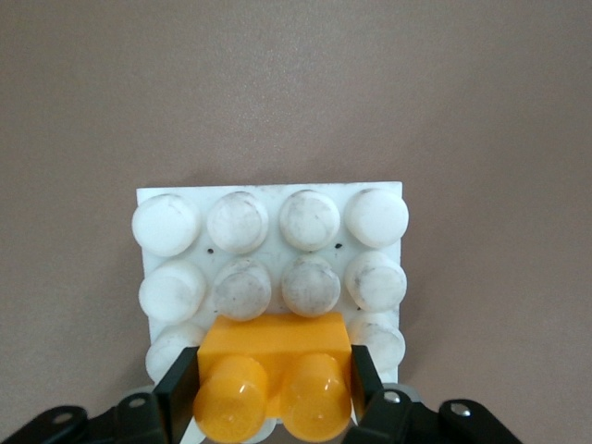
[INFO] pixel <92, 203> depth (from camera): 17.2 centimeters.
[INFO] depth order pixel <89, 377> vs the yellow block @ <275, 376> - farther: Pixel <89, 377>.
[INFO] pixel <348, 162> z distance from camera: 17.9 centimeters.
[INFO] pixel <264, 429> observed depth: 17.5 centimeters.
